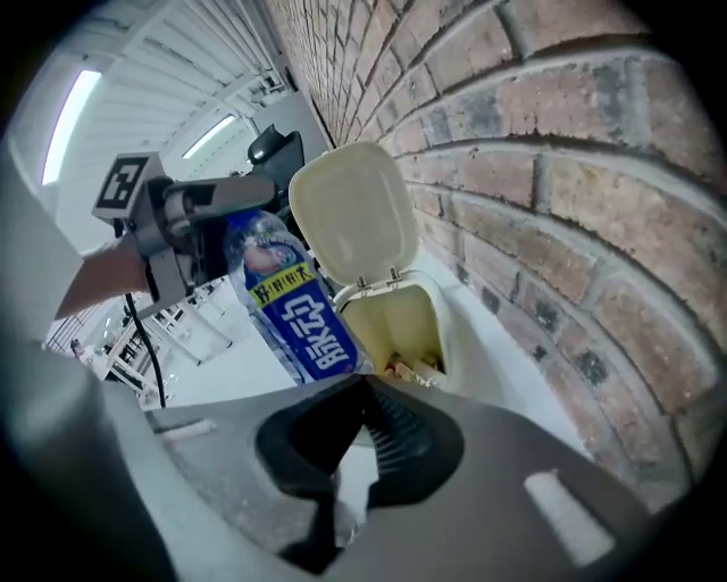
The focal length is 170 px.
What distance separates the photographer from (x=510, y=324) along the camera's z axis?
0.201 meters

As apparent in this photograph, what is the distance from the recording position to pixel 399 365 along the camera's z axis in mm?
434

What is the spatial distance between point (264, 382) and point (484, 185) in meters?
1.121

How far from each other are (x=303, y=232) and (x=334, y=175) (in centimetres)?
10.9

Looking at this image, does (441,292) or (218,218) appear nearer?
(218,218)

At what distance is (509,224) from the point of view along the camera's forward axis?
0.467ft

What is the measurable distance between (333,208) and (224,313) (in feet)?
7.202

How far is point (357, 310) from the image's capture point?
0.358 metres

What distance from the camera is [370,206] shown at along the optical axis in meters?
0.258

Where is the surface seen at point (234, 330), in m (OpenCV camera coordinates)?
(-1.183, 0.361, 1.302)

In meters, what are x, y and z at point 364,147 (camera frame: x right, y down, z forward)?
(-0.002, -0.200, 0.198)

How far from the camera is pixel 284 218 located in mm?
929

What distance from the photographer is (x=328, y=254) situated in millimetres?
309

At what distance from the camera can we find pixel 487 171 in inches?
5.26

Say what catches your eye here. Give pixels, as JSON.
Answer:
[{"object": "blue label", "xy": [293, 308]}]

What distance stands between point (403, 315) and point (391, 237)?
0.549 ft

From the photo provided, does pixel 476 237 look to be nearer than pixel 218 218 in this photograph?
No

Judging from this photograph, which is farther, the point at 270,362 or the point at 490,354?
the point at 270,362
